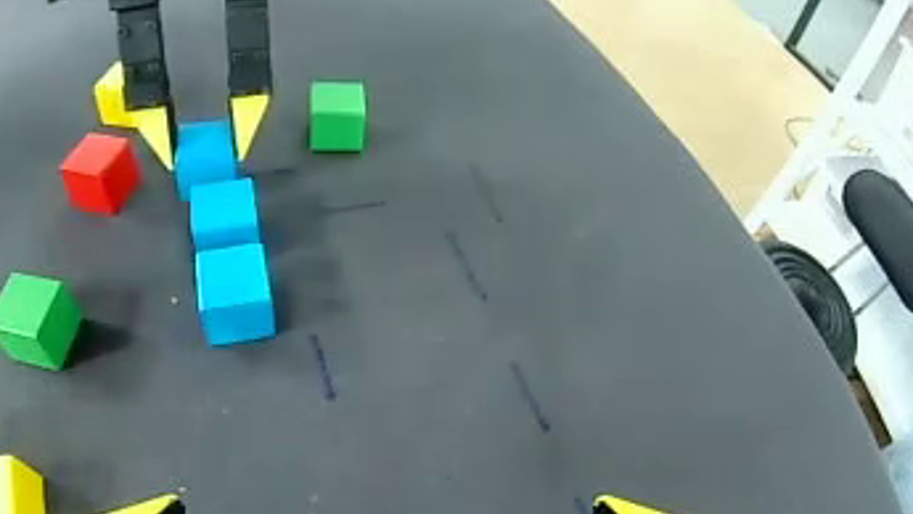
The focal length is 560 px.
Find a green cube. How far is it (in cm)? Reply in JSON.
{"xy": [334, 102], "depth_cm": 29.6}
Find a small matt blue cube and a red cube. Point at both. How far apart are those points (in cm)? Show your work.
Small matt blue cube: pixel (236, 300), depth: about 21.6 cm
Red cube: pixel (101, 170), depth: about 24.7 cm
Difference across the image: about 11.0 cm
Depth difference = 24.7 - 21.6 = 3.1 cm
Total distance = sqrt(difference across the image^2 + depth difference^2) = sqrt(11.0^2 + 3.1^2) = 11.4 cm
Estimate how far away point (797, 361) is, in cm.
27.5
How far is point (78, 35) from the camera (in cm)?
36.7
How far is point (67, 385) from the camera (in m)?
0.213
